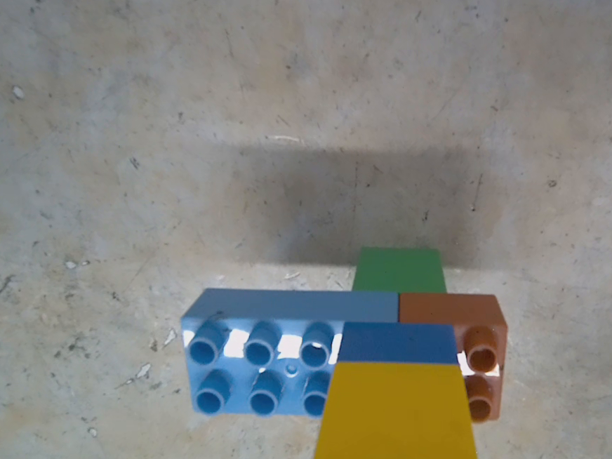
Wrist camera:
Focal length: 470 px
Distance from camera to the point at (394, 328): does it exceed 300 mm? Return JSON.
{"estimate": false}
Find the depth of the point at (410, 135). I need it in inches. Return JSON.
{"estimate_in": 6.8}
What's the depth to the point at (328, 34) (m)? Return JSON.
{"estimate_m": 0.169}
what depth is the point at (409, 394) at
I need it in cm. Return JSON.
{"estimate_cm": 10.6}
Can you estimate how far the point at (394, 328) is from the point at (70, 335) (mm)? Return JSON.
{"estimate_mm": 161}
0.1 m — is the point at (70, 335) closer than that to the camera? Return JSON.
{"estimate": false}
